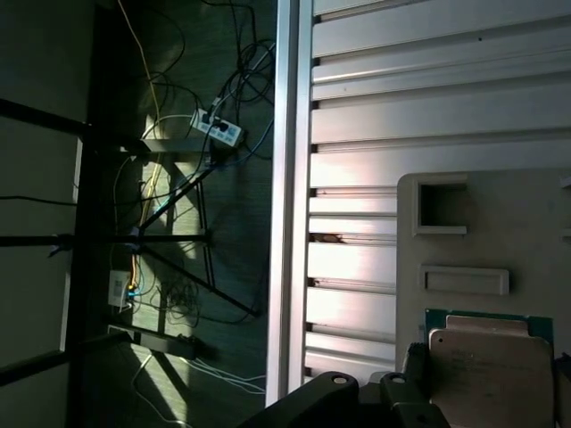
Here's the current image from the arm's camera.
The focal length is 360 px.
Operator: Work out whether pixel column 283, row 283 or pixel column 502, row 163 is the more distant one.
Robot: pixel column 283, row 283
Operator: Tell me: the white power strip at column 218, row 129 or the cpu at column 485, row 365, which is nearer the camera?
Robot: the cpu
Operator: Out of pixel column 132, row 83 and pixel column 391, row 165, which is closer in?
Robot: pixel column 391, row 165
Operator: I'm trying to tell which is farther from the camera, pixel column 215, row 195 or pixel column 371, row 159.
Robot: pixel column 215, row 195
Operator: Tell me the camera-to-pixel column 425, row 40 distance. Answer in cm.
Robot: 28.6 cm
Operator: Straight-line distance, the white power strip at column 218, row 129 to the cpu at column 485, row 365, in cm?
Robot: 119.8 cm
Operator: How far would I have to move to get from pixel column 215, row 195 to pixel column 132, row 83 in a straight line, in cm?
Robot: 62.3 cm
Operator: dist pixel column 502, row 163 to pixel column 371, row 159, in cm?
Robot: 10.0 cm
